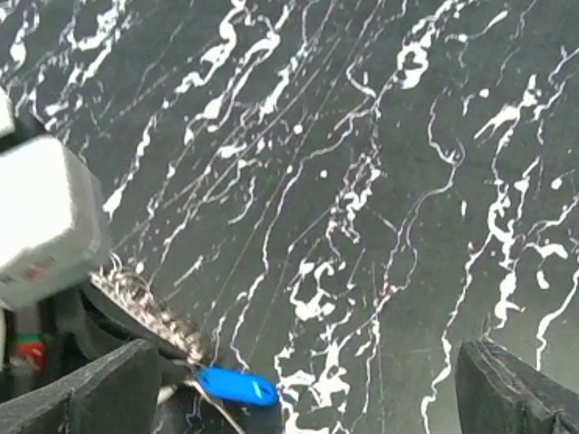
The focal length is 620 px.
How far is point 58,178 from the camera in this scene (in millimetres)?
191

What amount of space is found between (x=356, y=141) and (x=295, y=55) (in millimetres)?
108

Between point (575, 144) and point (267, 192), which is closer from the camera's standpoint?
point (575, 144)

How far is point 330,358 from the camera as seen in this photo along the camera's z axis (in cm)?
36.1

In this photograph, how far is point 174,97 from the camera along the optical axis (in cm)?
52.6

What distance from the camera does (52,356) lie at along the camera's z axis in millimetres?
233

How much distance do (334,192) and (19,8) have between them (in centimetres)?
43.4

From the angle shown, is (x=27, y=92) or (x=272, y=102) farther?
(x=27, y=92)

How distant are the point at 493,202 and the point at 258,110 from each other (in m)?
0.199

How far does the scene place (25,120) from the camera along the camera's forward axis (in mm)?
205

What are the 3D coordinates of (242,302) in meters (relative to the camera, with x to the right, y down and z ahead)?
(-0.030, 0.056, 0.401)

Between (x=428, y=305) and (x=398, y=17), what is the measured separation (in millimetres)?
248

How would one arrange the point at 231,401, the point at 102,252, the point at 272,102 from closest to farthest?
the point at 102,252, the point at 231,401, the point at 272,102

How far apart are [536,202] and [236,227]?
200 mm

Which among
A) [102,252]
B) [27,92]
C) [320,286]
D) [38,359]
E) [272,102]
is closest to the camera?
[102,252]

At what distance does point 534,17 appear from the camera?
45.3 centimetres

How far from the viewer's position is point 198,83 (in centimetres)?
52.6

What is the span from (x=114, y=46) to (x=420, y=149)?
31.6 centimetres

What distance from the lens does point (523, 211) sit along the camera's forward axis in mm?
372

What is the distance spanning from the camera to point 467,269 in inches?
14.32

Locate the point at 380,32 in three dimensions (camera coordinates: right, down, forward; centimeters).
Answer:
(7.2, -14.3, 49.2)

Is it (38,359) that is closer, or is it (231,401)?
(38,359)

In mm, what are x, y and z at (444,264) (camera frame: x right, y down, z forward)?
(95, 29, 370)
